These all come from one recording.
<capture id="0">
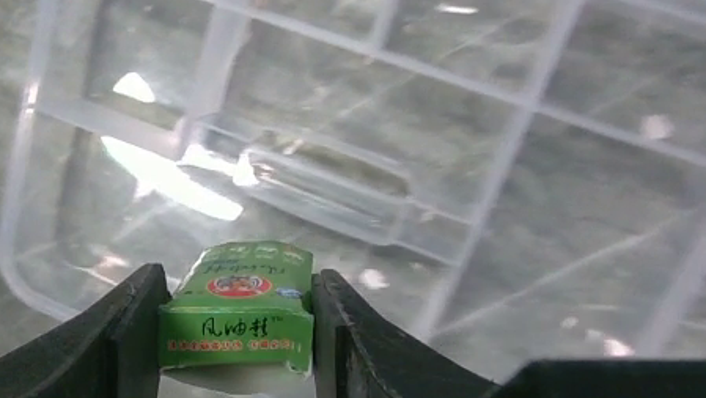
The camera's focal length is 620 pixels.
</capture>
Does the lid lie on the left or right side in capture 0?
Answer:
right
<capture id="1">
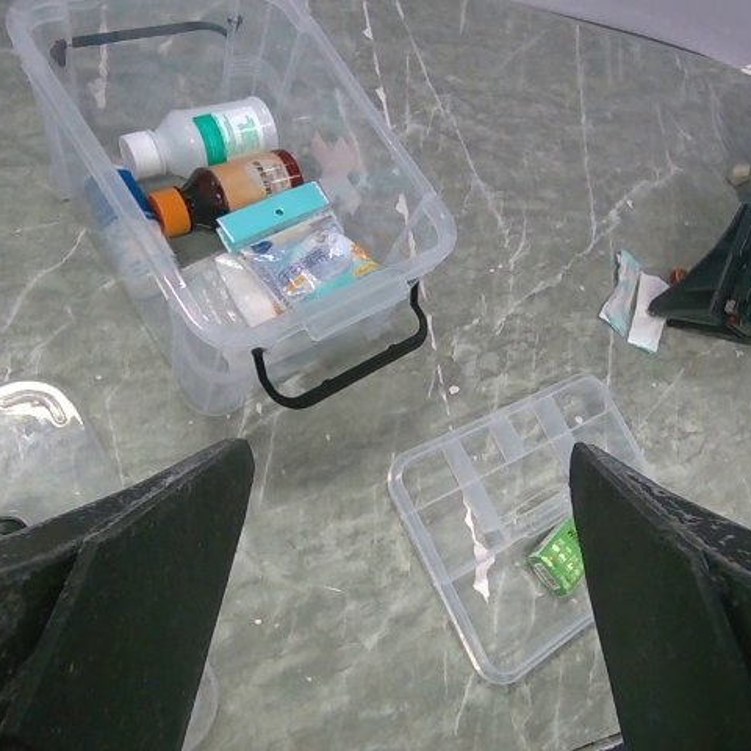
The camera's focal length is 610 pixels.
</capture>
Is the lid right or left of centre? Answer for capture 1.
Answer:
left
